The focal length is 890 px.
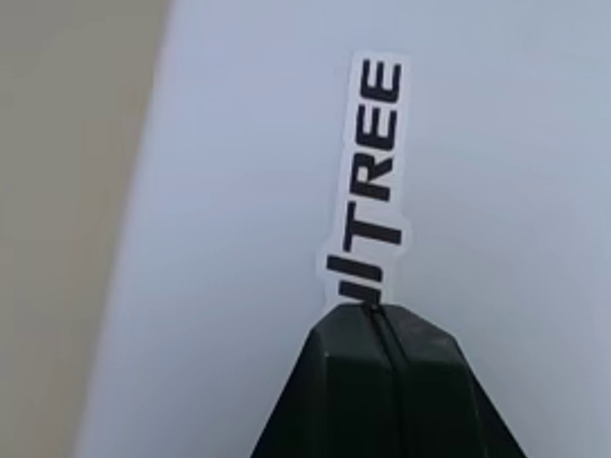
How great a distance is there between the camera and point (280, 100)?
15.0 centimetres

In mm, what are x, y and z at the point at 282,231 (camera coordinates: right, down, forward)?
(-4, 1, 139)

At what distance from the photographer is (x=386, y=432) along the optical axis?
0.084 m

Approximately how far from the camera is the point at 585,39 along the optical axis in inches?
5.81

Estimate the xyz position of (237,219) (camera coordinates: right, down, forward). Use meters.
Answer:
(-0.011, -0.001, 0.142)

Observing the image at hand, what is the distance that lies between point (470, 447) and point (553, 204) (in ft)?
0.208

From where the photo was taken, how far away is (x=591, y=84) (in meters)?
0.144

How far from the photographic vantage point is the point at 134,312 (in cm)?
13.9

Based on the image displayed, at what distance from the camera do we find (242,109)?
15.1cm

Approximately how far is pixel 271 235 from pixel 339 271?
1.3 centimetres

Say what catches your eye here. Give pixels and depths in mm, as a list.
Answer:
- lettering (368, 177): 141 mm

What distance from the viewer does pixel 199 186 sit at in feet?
0.480

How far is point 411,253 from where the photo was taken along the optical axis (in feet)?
0.440

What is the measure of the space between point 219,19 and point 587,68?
6.3 cm

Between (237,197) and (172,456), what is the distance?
0.139 ft
